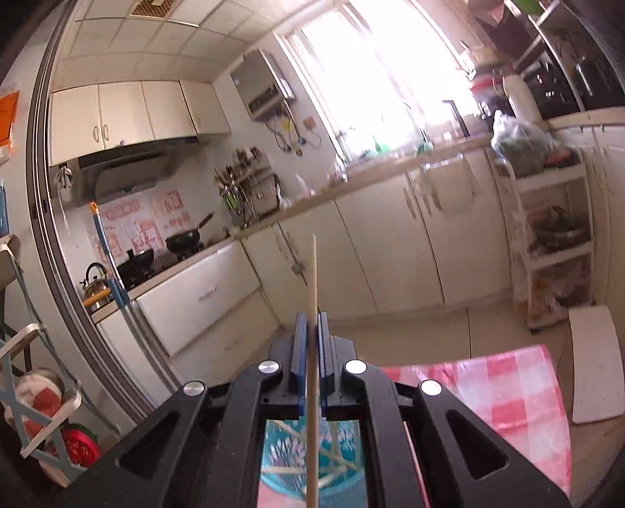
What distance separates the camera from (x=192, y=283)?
1.160 metres

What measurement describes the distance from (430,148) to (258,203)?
134.9 centimetres

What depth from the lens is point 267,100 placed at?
4.612 feet

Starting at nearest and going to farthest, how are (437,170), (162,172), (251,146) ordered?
(437,170)
(162,172)
(251,146)

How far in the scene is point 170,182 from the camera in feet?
5.578

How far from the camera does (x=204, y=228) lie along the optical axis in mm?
1911

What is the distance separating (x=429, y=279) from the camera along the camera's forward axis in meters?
1.048

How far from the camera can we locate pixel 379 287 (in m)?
1.200

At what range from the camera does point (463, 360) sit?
2.536 feet

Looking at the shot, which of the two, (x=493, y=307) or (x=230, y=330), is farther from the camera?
(x=230, y=330)

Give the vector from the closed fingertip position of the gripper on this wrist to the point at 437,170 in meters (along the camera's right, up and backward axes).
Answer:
(0.440, 0.358, -0.595)

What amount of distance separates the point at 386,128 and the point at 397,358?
137.4 cm

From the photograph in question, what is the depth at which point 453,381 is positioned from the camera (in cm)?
31.3

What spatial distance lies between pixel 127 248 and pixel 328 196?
1.427m

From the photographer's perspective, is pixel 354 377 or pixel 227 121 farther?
pixel 227 121

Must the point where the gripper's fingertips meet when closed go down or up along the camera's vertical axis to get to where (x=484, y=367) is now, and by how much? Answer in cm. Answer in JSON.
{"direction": "down", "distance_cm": 14.1}

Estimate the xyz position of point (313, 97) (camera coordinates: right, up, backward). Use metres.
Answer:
(0.011, 1.180, -1.439)

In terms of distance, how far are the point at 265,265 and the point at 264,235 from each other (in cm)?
20.3

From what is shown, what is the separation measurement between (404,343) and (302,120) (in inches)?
62.32

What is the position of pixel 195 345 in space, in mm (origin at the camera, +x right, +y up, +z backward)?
(-618, -440, -1107)

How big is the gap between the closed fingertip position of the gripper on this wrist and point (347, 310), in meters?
1.276

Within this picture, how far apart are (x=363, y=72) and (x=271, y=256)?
142.1 centimetres

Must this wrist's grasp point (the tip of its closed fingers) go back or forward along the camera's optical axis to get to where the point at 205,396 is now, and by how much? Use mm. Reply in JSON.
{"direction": "back", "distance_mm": 69}

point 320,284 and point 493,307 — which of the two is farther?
point 320,284

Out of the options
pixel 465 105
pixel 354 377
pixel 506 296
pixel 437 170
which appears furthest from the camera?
pixel 465 105

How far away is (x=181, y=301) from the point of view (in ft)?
3.555

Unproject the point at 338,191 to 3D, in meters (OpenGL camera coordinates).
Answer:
(0.121, 0.329, -1.095)
